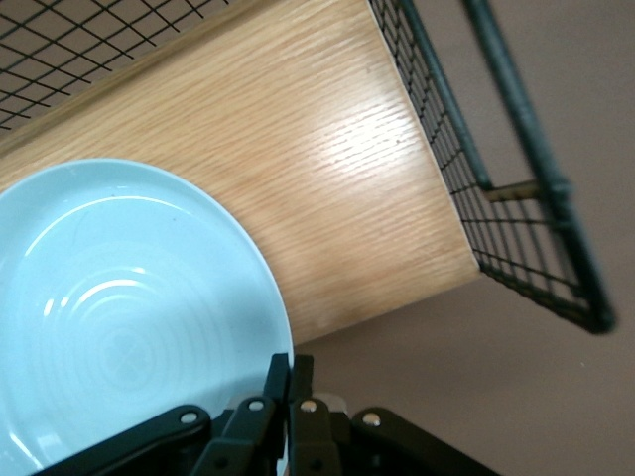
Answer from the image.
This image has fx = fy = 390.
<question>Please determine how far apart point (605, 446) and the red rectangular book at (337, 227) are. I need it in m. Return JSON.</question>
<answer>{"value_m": null}</answer>
<question>Can you see a wooden shelf? Return JSON.</question>
<answer>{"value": true}</answer>
